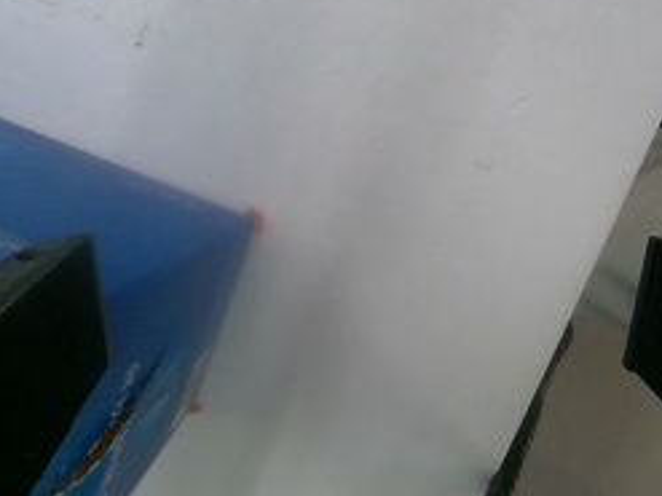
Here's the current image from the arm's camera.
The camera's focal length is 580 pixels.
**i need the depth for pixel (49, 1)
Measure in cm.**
25.4

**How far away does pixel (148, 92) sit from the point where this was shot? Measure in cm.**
25.7

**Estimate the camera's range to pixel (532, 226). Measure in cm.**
25.6

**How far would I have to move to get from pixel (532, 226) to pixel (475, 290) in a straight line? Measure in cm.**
3.7

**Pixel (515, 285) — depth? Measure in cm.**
26.0

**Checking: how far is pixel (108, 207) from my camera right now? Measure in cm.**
18.8

